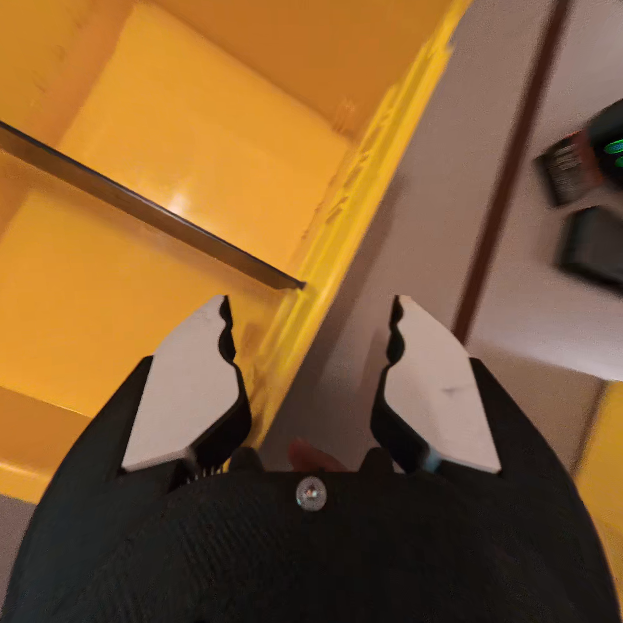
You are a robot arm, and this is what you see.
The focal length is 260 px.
**Along the viewing direction, how far away is the point at (128, 302)? Answer in millimetres. Tell me briefly.**
About 174 millimeters.

**Which is farther away in this picture, the point at (275, 386) or the point at (318, 66)? Tell me briefly.**
Probably the point at (318, 66).

**How far into the scene is the point at (600, 258), counting from the camera? Answer in millimetres. Tell me briefly.**
Looks like 243 millimeters.

